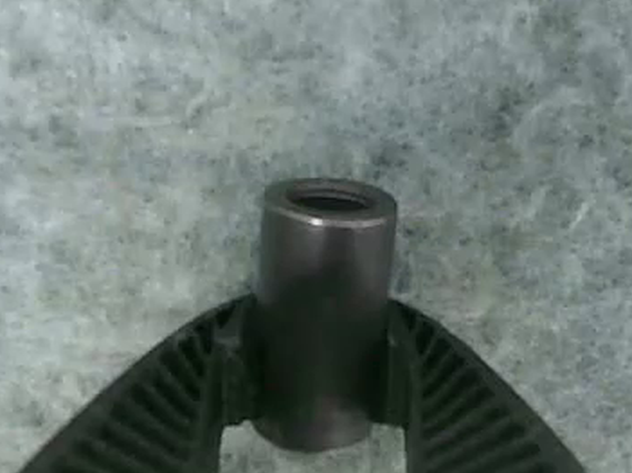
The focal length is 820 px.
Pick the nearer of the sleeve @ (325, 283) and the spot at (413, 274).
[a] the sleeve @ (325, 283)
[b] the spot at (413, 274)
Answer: [a] the sleeve @ (325, 283)
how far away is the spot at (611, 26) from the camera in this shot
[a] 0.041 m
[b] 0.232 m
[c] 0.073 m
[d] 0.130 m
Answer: [d] 0.130 m
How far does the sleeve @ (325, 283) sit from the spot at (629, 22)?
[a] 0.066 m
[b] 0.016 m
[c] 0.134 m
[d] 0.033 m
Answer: [a] 0.066 m
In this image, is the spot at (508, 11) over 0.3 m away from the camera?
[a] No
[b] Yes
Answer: [a] No
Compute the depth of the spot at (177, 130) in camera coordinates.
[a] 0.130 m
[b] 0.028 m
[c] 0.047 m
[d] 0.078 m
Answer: [a] 0.130 m
